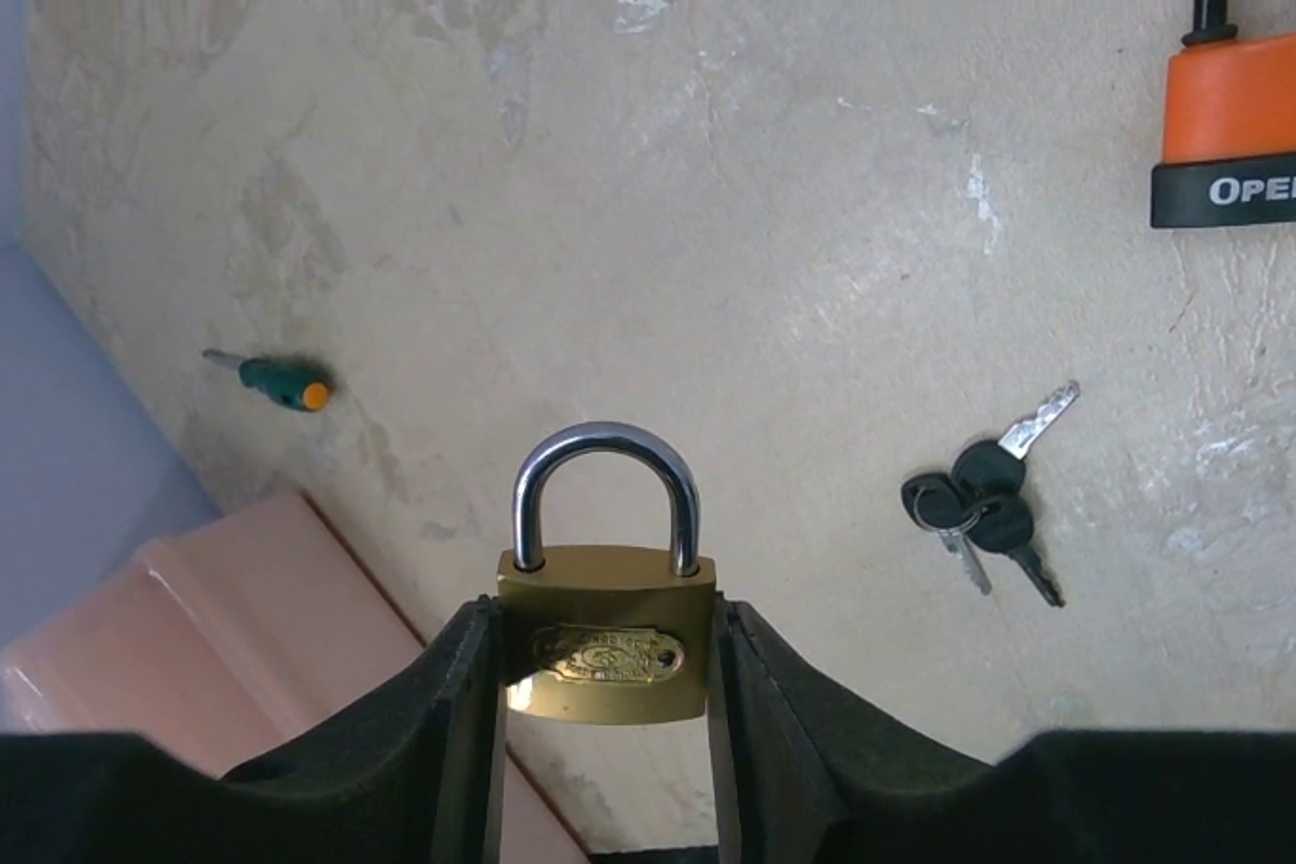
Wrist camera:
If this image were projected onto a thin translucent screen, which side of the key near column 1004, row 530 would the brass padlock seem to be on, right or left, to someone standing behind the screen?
Right
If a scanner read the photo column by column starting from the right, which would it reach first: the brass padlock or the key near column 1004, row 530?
The key
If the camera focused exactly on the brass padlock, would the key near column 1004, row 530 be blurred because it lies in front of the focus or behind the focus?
Behind the focus
